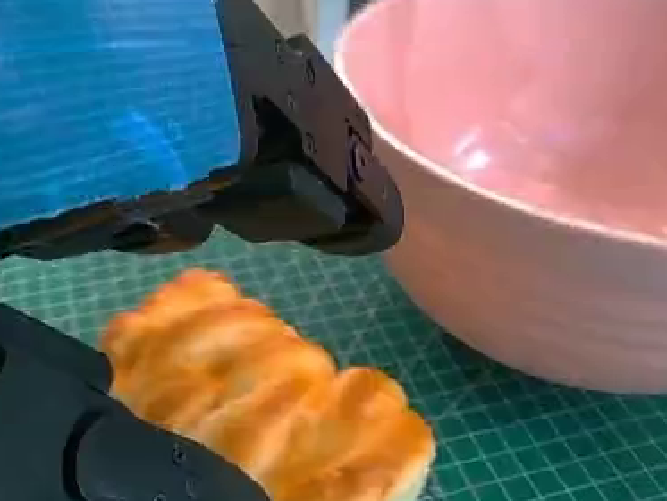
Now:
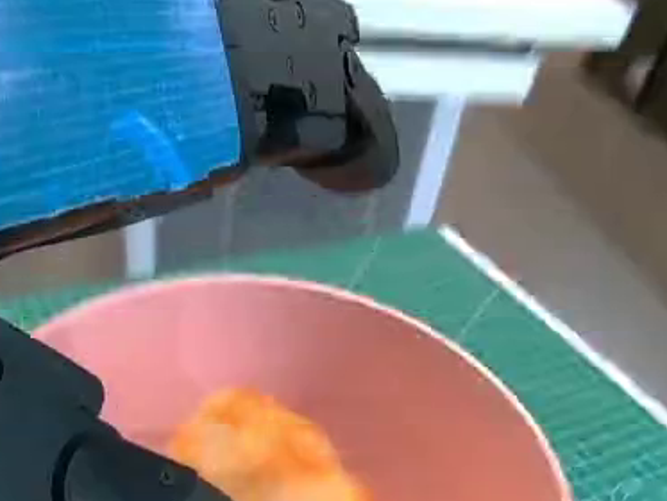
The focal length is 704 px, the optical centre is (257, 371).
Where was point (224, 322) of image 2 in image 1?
[575, 9]
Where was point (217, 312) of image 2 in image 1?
out of view
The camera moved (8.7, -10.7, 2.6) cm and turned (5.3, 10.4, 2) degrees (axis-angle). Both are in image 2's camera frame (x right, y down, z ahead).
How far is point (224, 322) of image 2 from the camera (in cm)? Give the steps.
Same point in image 1: (575, 9)
Lens distortion: small
Without the rotation = (575, 9) rotated by (-5.3, -10.4, -2) degrees = (412, 98)
Shift in y = 98 - 322 = -224 px
Pixels from centre = 98 - 371 = -273 px
Depth = (focal length · move down - pixels from centre · move ahead) / shift = (704 · (-10.7) - (-273) · 2.6) / (-224) = (-7532.8 - (-709.8)) / (-224) = -6823 / (-224) = 30.5 cm
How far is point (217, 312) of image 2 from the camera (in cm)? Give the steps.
Same point in image 1: out of view, so can't triangulate
Estimated depth ≈ 29.7 cm
